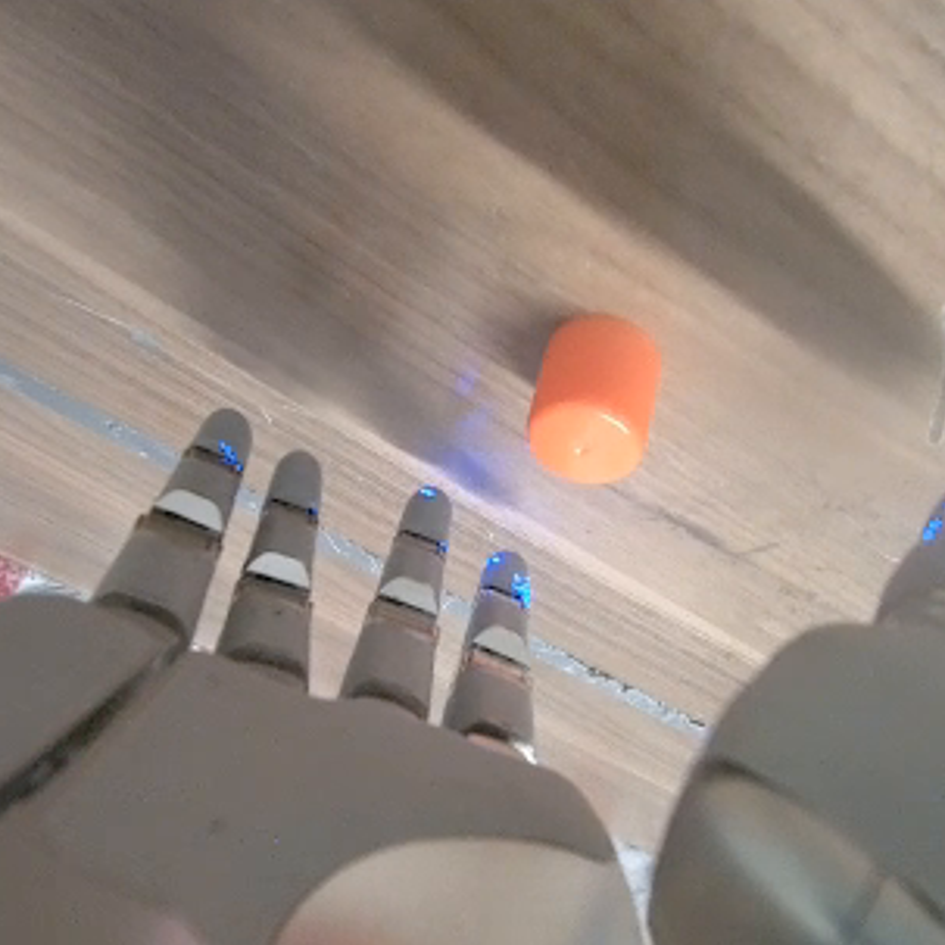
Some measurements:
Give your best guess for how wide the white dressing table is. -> I don't see the white dressing table anywhere in the frame.
